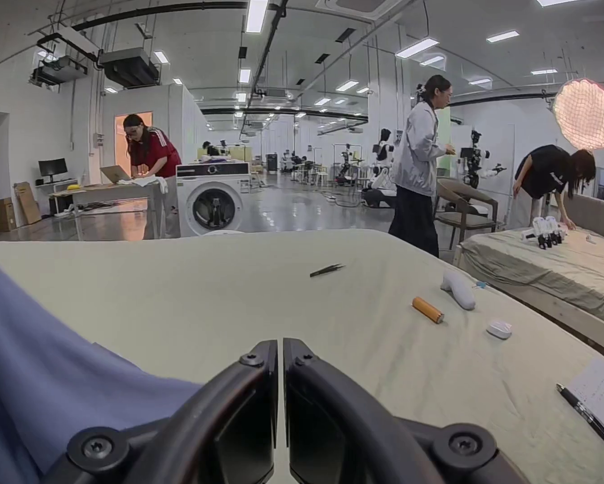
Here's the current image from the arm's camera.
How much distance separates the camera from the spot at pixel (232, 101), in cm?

766.3 cm

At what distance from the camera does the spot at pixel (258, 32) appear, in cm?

370.5 cm

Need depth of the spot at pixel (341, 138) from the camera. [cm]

787.1 cm

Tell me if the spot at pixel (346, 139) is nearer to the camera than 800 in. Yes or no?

Yes

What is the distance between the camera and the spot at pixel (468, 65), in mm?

6624 mm

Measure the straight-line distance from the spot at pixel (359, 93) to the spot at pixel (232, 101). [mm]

4406 mm

